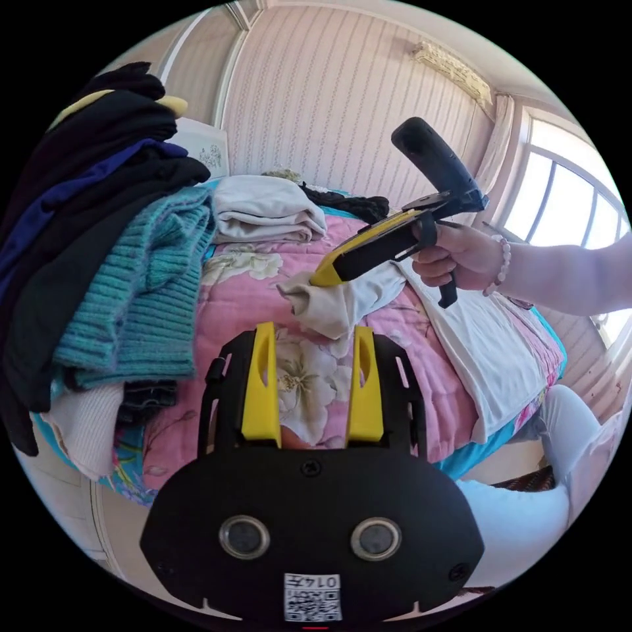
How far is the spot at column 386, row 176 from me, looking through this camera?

56.1 in

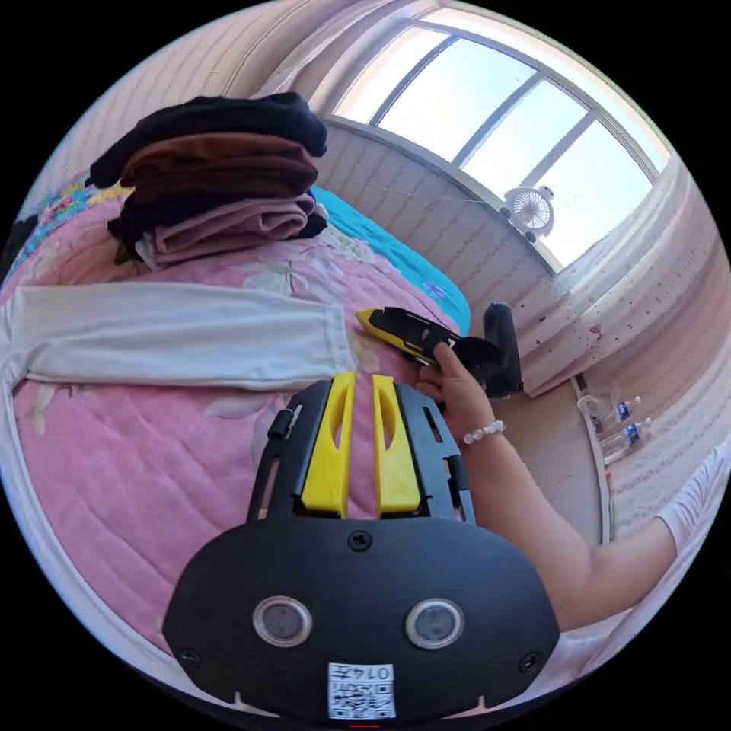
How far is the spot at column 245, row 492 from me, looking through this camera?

5.2 in

